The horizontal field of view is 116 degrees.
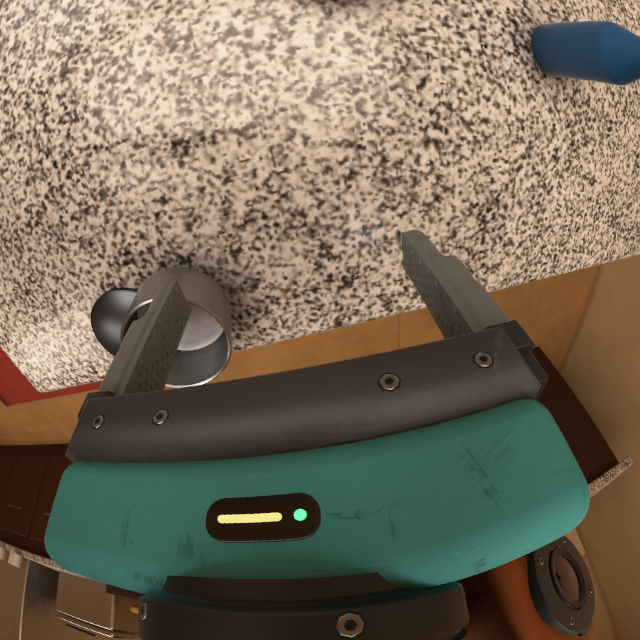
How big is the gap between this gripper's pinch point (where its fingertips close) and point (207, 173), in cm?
18.3

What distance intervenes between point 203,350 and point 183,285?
0.11 meters

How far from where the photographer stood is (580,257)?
0.38 m

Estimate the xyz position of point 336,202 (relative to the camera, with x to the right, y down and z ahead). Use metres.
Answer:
(0.016, -0.116, 0.299)

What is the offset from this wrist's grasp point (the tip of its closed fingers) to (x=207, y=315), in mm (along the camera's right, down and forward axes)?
(-116, 18, 202)

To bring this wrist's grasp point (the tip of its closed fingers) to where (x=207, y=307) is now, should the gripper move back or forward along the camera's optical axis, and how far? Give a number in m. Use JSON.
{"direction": "forward", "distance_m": 0.127}

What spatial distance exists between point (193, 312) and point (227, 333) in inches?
3.08

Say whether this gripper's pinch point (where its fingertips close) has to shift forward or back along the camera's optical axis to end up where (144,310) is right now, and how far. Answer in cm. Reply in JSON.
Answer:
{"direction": "forward", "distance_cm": 17.7}

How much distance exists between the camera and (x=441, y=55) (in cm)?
21.1

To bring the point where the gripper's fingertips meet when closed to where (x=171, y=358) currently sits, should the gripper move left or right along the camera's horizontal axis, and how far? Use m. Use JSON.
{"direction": "left", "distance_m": 0.050}

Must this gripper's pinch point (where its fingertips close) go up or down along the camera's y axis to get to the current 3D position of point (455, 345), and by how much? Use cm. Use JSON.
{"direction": "down", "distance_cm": 2.9}

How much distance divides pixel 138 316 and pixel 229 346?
0.414ft

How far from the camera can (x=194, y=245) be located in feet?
1.00

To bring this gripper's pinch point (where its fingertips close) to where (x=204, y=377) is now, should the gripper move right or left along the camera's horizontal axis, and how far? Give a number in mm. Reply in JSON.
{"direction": "left", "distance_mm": 112}

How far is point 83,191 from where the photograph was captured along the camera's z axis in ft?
0.80

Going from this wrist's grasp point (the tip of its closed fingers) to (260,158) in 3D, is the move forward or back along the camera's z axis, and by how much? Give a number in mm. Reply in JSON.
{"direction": "forward", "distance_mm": 112}

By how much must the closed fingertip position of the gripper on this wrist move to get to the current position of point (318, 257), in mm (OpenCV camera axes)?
(13, -43, 184)

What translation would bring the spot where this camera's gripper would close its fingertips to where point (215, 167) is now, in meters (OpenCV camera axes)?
(-0.082, -0.118, 0.110)

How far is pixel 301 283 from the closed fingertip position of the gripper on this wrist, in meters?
0.20

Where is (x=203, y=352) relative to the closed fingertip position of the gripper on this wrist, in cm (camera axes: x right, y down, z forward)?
(-12.6, 6.2, 21.4)
